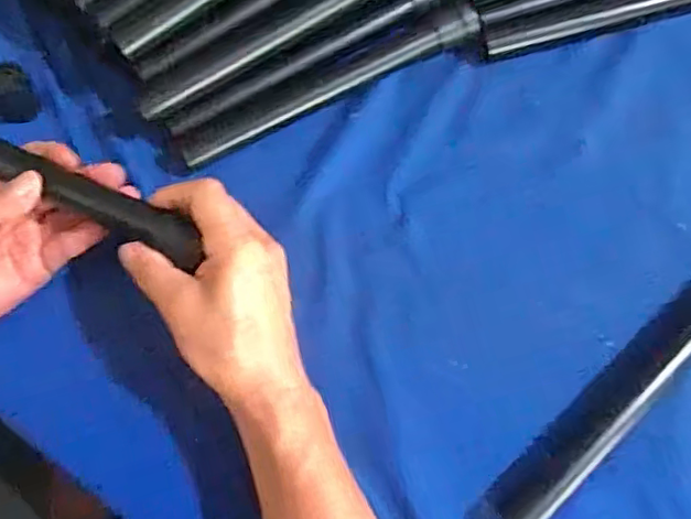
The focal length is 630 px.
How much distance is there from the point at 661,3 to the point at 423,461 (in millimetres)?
404

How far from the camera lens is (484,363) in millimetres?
416

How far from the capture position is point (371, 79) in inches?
19.12

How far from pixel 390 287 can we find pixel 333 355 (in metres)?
0.061

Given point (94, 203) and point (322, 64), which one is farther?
point (322, 64)

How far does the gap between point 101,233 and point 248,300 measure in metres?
0.123

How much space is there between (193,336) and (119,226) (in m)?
0.098

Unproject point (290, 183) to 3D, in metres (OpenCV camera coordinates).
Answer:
(-0.040, -0.055, 0.460)

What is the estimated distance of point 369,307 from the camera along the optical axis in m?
0.435

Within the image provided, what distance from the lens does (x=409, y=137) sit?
471mm

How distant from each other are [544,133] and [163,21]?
288 mm

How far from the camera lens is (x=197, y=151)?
45.4 centimetres

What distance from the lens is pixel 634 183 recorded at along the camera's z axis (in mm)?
461

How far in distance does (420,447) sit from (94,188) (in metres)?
0.261

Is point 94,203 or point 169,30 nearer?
point 94,203

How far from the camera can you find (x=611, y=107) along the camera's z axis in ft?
1.587

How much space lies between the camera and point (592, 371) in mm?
405

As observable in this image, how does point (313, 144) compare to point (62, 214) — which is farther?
point (313, 144)

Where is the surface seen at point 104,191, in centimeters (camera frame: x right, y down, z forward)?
(-14.9, -4.2, 39.3)

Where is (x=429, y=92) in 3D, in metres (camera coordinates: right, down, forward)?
(0.065, -0.129, 0.483)

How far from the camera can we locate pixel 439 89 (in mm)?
482
